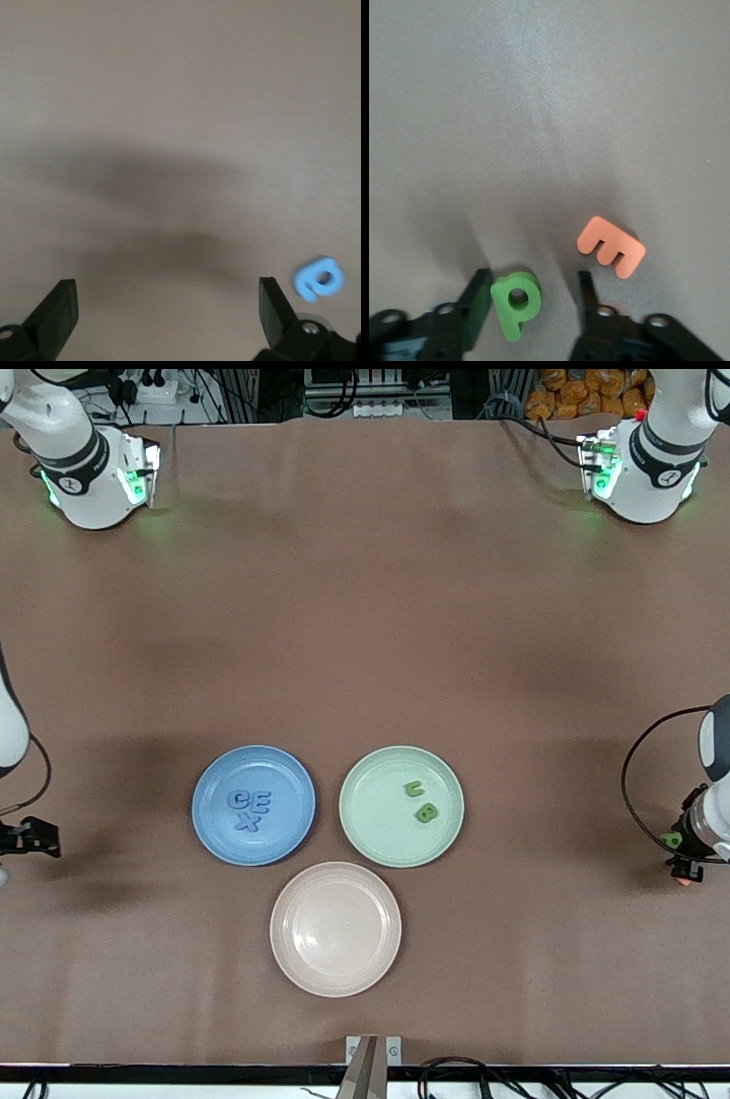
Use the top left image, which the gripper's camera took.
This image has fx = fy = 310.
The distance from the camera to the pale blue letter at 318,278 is 23 cm.
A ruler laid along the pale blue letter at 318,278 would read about 4 cm.
